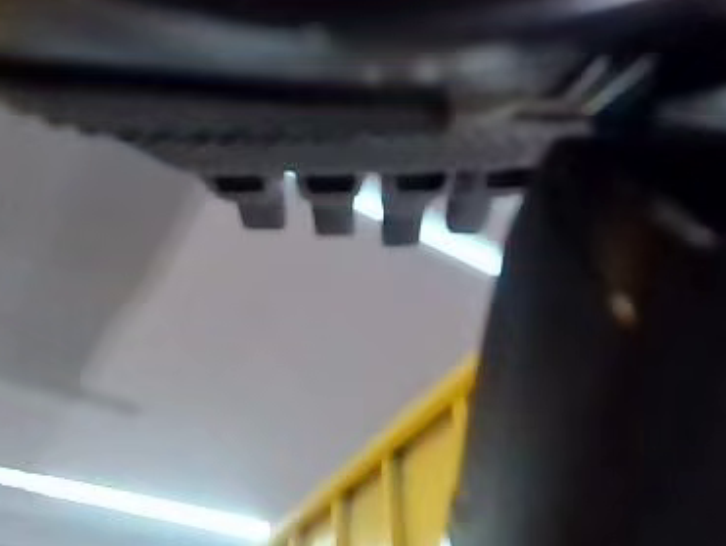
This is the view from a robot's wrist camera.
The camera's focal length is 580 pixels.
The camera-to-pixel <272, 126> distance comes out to 65 millimetres.
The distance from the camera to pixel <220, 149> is 73 millimetres.
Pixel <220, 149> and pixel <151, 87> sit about 16 millimetres from each other.
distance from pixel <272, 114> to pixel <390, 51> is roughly 15 millimetres
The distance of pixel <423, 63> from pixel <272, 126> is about 19 millimetres.
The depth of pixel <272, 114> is 61 millimetres.
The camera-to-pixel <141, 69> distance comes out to 55 millimetres.
